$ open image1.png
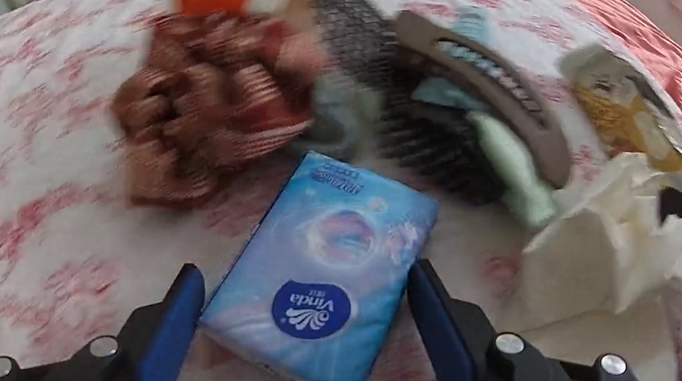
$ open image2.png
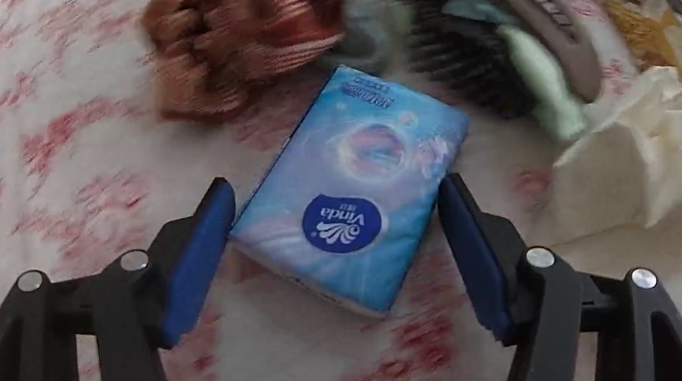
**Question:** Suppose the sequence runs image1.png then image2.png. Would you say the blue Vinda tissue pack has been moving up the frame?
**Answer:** yes

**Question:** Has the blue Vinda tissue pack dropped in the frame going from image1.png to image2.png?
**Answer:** no

